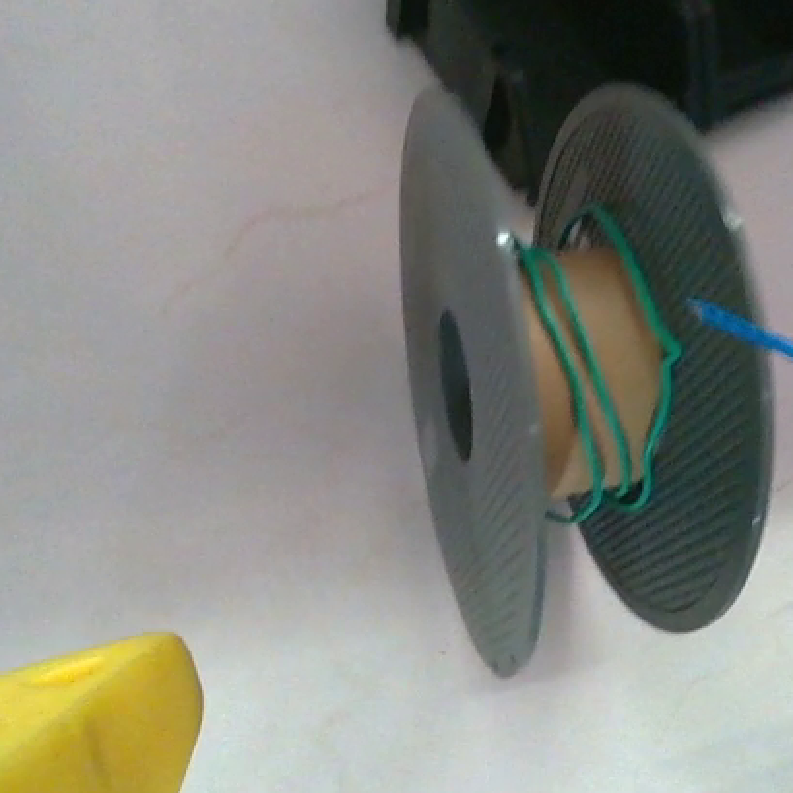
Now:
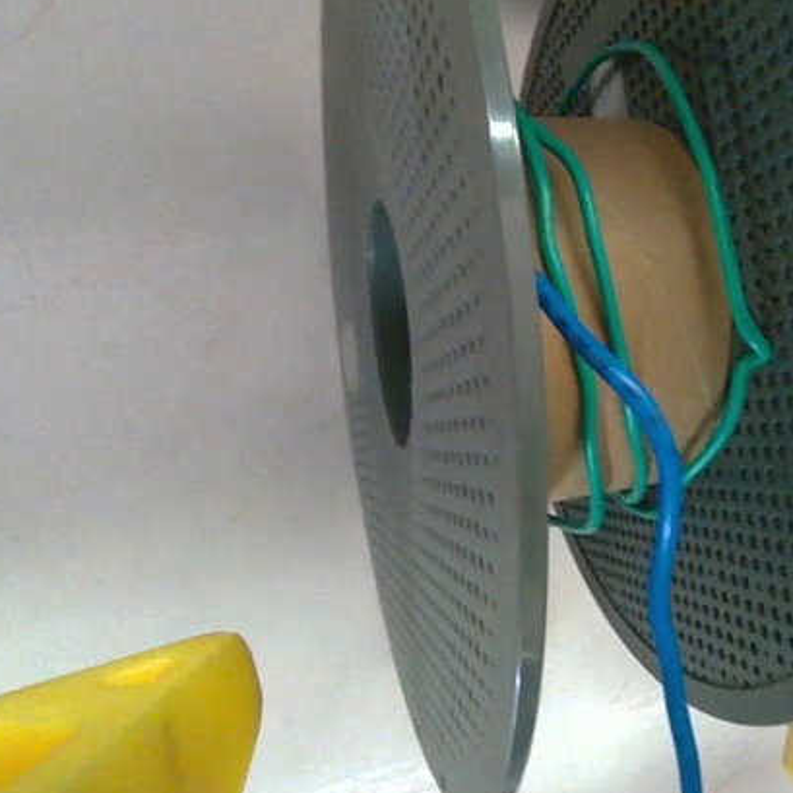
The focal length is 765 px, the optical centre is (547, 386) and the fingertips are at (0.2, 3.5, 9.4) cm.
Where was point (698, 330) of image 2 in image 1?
[639, 352]
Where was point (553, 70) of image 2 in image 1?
[549, 241]
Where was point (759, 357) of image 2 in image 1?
[674, 355]
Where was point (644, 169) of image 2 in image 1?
[598, 269]
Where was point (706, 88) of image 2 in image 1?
[626, 222]
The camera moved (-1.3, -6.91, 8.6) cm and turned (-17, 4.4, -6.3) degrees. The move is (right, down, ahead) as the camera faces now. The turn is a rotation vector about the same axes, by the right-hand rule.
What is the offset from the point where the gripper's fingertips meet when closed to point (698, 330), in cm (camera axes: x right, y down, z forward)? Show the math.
In image 1: (639, 352)
Lens distortion: small
Without the rotation = (639, 352) rotated by (17, -4.4, 6.3) degrees = (599, 124)
Disparity in y = 124 - 330 = -206 px
Pixels from centre = 124 - 386 = -262 px
Depth = (focal length × move down - pixels from centre × move ahead) / disparity = (765 × (-6.91) - (-262) × 8.6) / (-206) = (-5286.15 - (-2253.2)) / (-206) = -3032.95 / (-206) = 14.7 cm
Right of the camera = (x - centre x) × depth / focal length = (698 - 547) × 14.7 / 765 = 2.9 cm
Down from the camera = (y - centre y) × depth / focal length = (330 - 386) × 14.7 / 765 = -1.1 cm
Offset = (right, down, depth) - fingertips = (2.9, -1.1, 14.7) - (0.2, 3.5, 9.4) = (2.7, -4.6, 5.3) cm
Is that point where the fingertips would close? no
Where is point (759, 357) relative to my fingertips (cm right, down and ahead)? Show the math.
In image 1: (674, 355)
Lens distortion: small
Without the rotation = (674, 355) rotated by (17, -4.4, 6.3) degrees = (635, 132)
Disparity in y = 132 - 357 = -225 px
Pixels from centre = 132 - 386 = -254 px
Depth = (focal length × move down - pixels from centre × move ahead) / disparity = (765 × (-6.91) - (-254) × 8.6) / (-225) = (-5286.15 - (-2184.4)) / (-225) = -3101.75 / (-225) = 13.8 cm
Right of the camera = (x - centre x) × depth / focal length = (759 - 547) × 13.8 / 765 = 3.8 cm
Down from the camera = (y - centre y) × depth / focal length = (357 - 386) × 13.8 / 765 = -0.5 cm
Offset = (right, down, depth) - fingertips = (3.8, -0.5, 13.8) - (0.2, 3.5, 9.4) = (3.6, -4.0, 4.4) cm
Is that point where the fingertips would close? no
